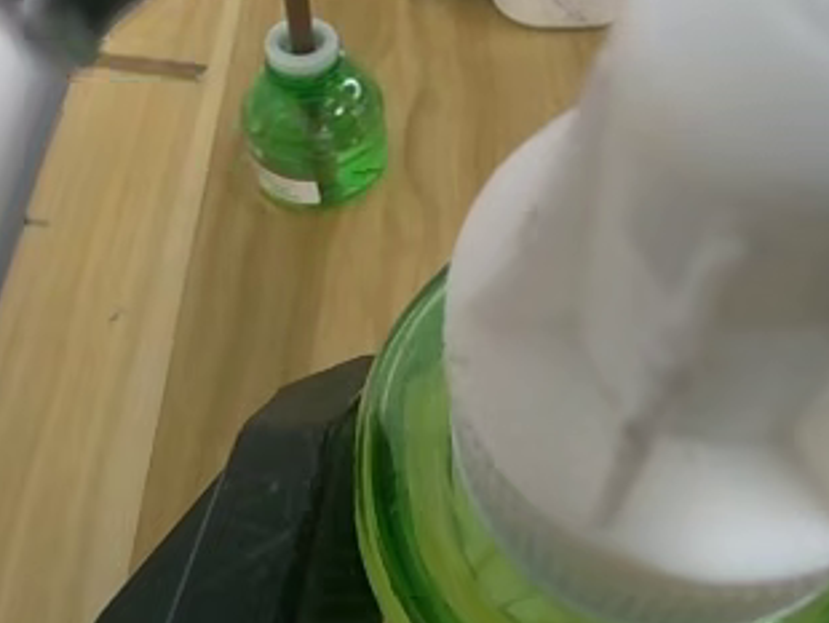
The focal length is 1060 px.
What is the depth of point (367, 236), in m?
0.32
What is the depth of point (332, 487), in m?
0.07
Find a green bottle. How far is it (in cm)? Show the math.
Location: (314, 129)
Edges: (283, 21), (340, 202)
Apparent span = √((340 − 283)² + (202 − 21)²) = 190 px
Actual span ≈ 5.7 cm
Depth = focal length × actual span ÷ apparent span = 1060 × 5.7 ÷ 190 = 31.8 cm
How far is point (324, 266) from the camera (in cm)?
31.5
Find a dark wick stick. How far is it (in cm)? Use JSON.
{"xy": [298, 1], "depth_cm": 28.6}
